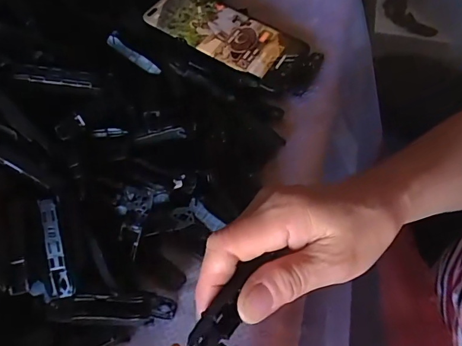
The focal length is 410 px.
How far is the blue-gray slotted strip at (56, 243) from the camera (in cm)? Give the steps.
Endpoints: (51, 199), (62, 298)
Real span ≈ 6.3 cm
Span in the image = √((62 - 51)² + (298 - 199)²) = 100 px
Distance from the camera = focal length · real span / span in the image = 410 · 6.3 / 100 = 25.8 cm
